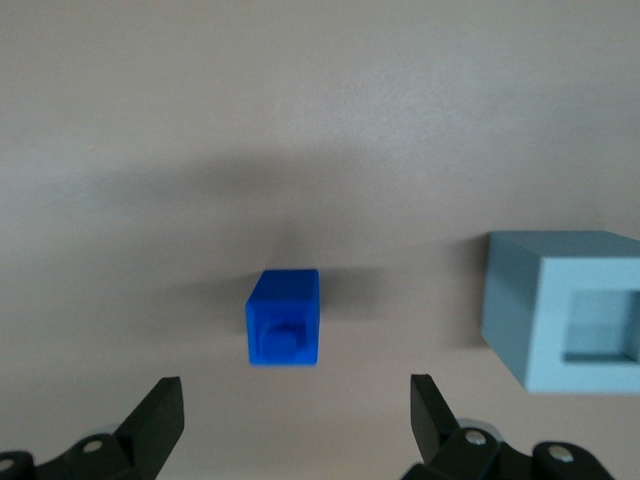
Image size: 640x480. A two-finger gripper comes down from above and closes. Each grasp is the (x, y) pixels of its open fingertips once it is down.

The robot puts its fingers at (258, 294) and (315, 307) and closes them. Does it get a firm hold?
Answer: No

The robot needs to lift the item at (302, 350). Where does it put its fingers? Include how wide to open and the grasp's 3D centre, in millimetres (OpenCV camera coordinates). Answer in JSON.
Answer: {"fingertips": [[238, 318], [334, 318]], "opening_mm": 65, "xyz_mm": [-26, 53, 262]}

